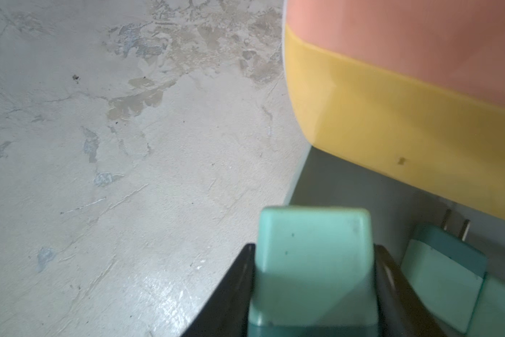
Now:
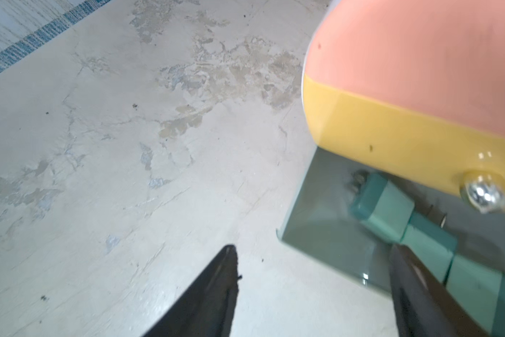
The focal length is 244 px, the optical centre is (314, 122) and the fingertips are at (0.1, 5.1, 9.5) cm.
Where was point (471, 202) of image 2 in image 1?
out of view
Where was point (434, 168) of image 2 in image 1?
out of view
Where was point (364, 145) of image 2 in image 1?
[390, 156]
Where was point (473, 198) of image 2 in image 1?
out of view
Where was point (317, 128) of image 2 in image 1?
[310, 122]
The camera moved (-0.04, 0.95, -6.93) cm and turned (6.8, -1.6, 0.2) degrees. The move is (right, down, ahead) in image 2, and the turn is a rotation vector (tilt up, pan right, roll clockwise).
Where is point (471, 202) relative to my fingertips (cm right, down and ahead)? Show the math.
Same point in image 1: out of view, so can't triangulate
Depth ≈ 13.8 cm
Right of the camera ≈ 8.9 cm
Down from the camera ≈ 4.2 cm
Offset = (right, down, depth) - fingertips = (8.9, 4.2, 13.8) - (0.1, 5.1, 9.5) = (8.8, -0.9, 4.3) cm
Is that point where the fingertips would close? no
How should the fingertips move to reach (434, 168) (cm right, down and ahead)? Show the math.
Same point in image 1: out of view, so can't triangulate
Depth ≈ 15.5 cm
Right of the camera = (x - centre x) * depth / focal length = (434 - 314) * 15.5 / 244 = 7.6 cm
Down from the camera = (y - centre y) * depth / focal length = (168 - 122) * 15.5 / 244 = 2.9 cm
Offset = (right, down, depth) - fingertips = (7.6, 2.9, 15.5) - (0.1, 5.1, 9.5) = (7.5, -2.2, 6.0) cm
Is that point where the fingertips would close? no
